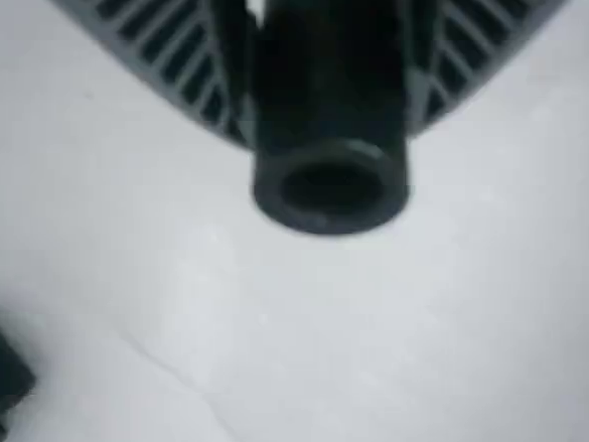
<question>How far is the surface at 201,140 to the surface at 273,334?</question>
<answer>The distance of the surface at 201,140 from the surface at 273,334 is about 13.3 centimeters.</answer>
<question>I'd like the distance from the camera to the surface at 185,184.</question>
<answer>The surface at 185,184 appears at a camera distance of 29.5 centimeters.</answer>
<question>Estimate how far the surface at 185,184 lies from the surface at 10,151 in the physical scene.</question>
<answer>Measured in 3D, the distance from the surface at 10,151 to the surface at 185,184 is 12.2 centimeters.</answer>
